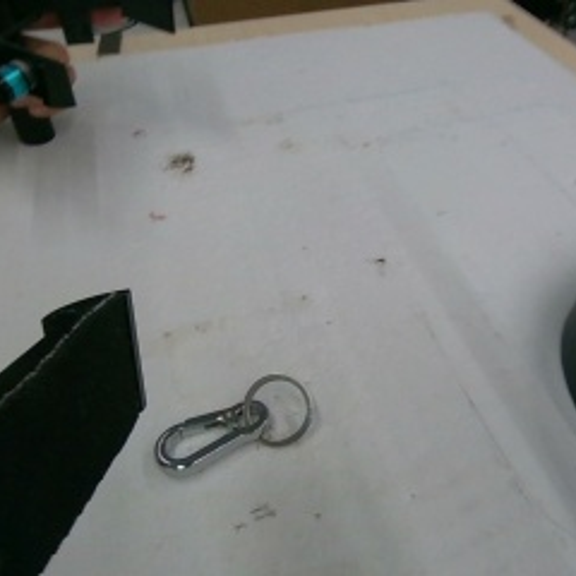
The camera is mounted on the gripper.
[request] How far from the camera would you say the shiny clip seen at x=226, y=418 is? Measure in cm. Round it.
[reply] Looks like 22 centimeters.
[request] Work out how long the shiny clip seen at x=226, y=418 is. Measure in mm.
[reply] Looks like 47 millimeters.
